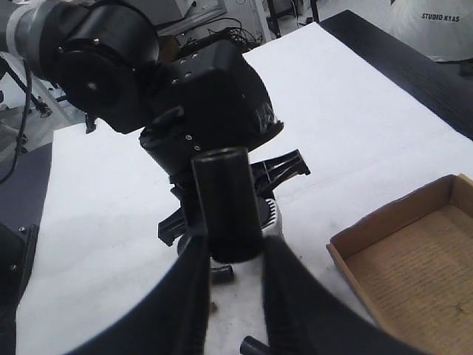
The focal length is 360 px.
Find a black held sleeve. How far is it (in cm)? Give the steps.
Pixel: (222, 199)
Edge pixels: (218, 149), (240, 262)
Span in pixels = sqrt((240 - 218)^2 + (262 - 149)^2) = 115 px
True span: about 3.6 cm
Distance from the camera = focal length * true span / span in pixels = 360 * 3.6 / 115 = 11.3 cm
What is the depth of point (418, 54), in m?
0.579
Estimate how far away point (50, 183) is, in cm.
64.9
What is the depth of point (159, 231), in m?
0.353
